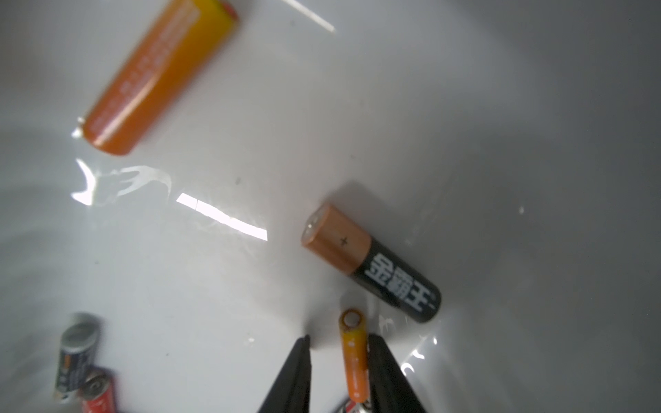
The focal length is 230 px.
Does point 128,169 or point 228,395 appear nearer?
point 128,169

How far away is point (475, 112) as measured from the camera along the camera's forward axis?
0.061 meters

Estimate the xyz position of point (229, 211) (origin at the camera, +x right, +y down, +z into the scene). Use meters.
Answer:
(-0.032, 0.000, 0.073)

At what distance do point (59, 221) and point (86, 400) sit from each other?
0.258 ft

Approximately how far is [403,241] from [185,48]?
7.6cm

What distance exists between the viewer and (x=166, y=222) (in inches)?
2.92

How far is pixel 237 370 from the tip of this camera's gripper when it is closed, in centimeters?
4.9

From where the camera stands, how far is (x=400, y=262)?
0.249 feet

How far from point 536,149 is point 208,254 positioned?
0.105 m

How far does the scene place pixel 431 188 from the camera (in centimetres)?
7.1

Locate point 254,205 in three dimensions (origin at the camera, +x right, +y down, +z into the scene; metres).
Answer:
(-0.024, -0.002, 0.072)

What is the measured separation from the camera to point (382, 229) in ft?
0.252

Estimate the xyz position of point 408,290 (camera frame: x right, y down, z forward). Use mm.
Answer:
(24, 23, 74)

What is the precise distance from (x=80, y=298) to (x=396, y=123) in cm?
13.0

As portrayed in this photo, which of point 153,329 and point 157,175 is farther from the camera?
point 153,329

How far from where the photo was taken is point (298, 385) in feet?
0.236

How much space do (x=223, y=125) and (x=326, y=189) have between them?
32 millimetres

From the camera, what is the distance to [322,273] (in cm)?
8.5

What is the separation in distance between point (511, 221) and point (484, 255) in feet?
0.045

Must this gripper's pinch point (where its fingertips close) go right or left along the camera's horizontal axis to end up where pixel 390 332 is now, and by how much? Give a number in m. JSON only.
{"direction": "right", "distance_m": 0.024}

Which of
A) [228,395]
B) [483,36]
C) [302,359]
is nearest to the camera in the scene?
[483,36]

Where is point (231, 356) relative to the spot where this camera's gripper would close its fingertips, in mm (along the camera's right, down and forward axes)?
(-45, 9, 7)

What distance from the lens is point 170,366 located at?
10.4 centimetres

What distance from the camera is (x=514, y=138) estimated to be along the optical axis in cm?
6.3

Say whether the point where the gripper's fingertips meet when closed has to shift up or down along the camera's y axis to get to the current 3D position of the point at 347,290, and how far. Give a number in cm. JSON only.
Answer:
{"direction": "up", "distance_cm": 2.3}

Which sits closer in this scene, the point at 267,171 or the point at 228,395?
the point at 267,171

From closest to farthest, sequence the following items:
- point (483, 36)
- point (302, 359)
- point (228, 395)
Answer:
point (483, 36)
point (302, 359)
point (228, 395)
